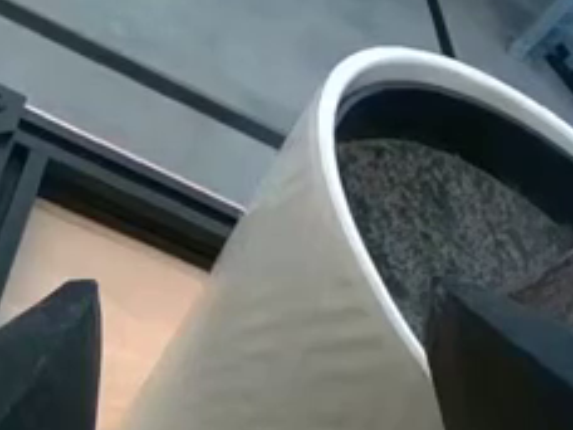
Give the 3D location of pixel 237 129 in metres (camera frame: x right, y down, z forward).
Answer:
(-0.127, -0.213, 2.019)

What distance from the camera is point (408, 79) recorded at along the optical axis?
19.4 cm

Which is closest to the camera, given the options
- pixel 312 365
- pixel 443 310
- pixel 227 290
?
pixel 443 310

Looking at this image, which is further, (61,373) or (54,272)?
(54,272)

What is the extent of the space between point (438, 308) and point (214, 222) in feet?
0.722

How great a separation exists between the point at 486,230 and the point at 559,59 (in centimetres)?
365.4

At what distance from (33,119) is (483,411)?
24.0 cm

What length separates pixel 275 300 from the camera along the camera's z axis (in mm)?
144

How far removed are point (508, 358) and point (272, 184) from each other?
7.6cm

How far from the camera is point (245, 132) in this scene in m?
2.033

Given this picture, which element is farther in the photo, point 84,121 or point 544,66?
point 544,66

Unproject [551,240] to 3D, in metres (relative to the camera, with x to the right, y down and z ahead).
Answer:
(0.067, 0.006, 0.220)

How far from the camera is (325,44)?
2615mm

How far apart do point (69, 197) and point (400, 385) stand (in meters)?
0.201

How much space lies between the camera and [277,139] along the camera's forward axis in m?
2.089

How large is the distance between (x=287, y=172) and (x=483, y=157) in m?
0.086

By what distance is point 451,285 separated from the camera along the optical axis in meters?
0.106

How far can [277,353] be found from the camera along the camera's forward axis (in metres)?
0.144

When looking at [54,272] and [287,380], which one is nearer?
[287,380]

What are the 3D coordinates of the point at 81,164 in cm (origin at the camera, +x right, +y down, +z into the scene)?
(-7.8, -1.9, 29.9)

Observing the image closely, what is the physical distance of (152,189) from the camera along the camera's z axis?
314 millimetres

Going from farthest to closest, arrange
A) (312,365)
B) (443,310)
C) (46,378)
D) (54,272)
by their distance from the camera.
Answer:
(54,272)
(312,365)
(443,310)
(46,378)

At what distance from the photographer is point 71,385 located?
8.6 cm
